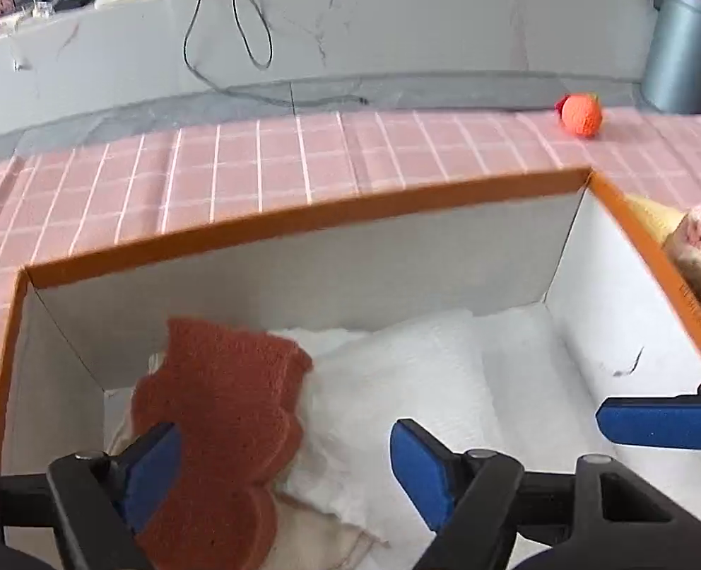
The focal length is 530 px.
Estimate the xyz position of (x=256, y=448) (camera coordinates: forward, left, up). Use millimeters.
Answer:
(212, 39, -68)

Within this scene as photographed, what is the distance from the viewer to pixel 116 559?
0.199 ft

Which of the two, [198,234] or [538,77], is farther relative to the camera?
[538,77]

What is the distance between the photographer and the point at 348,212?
0.243 meters

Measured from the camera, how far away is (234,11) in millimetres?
1190

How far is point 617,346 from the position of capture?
0.260 m

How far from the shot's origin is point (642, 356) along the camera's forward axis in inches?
9.41

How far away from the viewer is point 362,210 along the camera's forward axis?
0.244 meters

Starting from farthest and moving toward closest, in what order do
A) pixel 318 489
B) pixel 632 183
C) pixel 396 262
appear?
pixel 632 183 > pixel 396 262 > pixel 318 489

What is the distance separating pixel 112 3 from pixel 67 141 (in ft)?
1.293

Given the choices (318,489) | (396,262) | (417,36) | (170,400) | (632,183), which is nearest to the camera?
(170,400)

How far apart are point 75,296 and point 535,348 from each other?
0.266 meters

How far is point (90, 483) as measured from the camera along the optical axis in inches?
3.26

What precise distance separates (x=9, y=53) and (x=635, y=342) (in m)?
1.530

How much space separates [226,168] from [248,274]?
223 millimetres

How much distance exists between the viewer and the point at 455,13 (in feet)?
4.166

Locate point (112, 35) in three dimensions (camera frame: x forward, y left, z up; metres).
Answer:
(1.167, 0.598, 0.663)

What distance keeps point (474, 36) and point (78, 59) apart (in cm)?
107.8

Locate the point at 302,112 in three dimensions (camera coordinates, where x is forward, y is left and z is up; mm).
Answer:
(1272, 114, 433)

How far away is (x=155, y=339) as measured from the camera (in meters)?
0.270

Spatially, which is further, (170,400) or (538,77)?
(538,77)

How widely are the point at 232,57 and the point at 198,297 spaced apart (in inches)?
47.94

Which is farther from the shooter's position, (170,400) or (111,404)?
(111,404)
